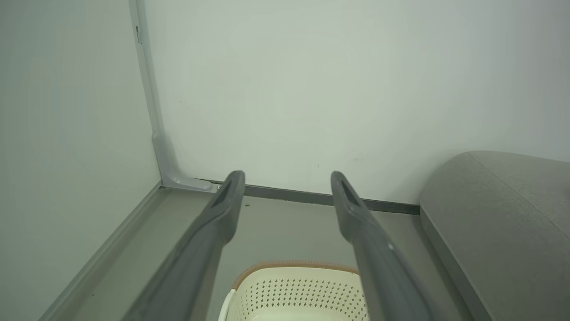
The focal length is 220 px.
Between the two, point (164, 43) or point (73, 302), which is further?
point (164, 43)

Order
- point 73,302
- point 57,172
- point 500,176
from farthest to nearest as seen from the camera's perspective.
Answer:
point 500,176, point 73,302, point 57,172

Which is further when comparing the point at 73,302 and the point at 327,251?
the point at 327,251

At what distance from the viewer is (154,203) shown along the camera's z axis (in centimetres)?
70.8

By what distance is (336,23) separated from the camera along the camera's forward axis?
515mm

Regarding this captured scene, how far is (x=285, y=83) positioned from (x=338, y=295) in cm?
55.9

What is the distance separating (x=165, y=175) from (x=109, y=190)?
0.214m

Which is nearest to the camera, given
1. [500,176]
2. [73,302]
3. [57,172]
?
[57,172]

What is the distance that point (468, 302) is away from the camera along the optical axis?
51.0cm

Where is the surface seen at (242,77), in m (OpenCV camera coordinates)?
(-0.120, -0.258, 0.597)

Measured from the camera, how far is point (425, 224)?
69.7cm

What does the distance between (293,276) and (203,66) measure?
0.583 m

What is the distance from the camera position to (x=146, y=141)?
62.4 cm

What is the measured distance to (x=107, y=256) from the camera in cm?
51.9

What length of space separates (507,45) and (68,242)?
3.638 feet

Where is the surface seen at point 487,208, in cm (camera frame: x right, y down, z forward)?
(48.2, 9.1, 49.5)

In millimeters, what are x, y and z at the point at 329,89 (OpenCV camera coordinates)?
(124, -226, 605)

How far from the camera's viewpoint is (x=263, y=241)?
0.675m

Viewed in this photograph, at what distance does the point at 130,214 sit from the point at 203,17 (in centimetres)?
56.0

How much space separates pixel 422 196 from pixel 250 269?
62.1 cm

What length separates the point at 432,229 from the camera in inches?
25.93

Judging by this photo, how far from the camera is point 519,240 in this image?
1.365 ft

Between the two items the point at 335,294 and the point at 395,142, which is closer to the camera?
the point at 335,294
